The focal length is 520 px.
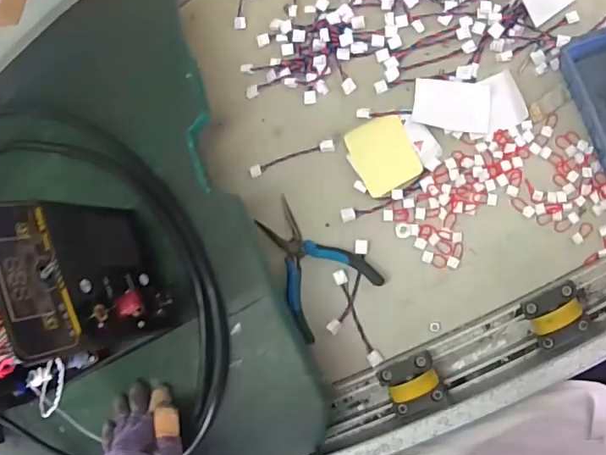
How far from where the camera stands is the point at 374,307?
21.04 inches

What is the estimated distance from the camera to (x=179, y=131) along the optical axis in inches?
20.60

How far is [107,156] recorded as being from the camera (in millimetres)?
552

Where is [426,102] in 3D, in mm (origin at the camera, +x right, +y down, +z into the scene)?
(125, -129, 516)

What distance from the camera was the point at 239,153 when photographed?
0.595 meters

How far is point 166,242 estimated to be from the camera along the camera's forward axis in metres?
0.519

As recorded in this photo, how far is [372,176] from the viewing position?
0.534 m

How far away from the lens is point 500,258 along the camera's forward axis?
1.604 ft

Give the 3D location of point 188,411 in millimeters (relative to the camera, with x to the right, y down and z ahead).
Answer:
(-126, 186, 508)

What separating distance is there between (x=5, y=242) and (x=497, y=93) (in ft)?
1.557

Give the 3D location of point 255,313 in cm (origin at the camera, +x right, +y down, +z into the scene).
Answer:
(-4.7, 8.2, 49.5)

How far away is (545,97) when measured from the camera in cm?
47.6

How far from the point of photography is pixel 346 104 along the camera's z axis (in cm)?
55.0
